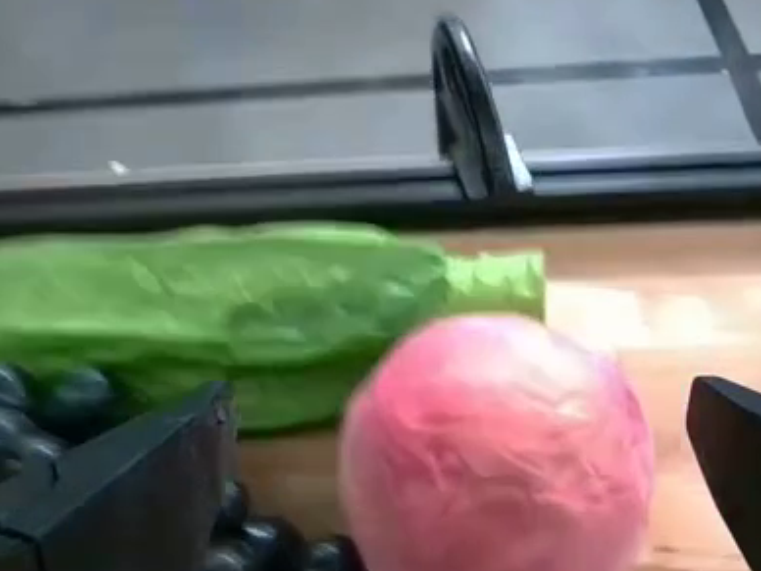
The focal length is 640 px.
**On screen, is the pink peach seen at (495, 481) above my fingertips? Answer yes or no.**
no

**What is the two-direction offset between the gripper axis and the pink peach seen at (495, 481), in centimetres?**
right 0.6 / down 2.2

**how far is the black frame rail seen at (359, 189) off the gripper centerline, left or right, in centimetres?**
left 3.1

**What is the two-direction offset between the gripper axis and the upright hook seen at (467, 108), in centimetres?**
right 1.0 / up 3.8

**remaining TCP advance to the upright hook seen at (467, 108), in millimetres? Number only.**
144

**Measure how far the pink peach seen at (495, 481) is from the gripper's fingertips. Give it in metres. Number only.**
0.023

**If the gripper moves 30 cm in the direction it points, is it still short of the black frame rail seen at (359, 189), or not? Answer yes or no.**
no

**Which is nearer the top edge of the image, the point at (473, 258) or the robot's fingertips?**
the point at (473, 258)

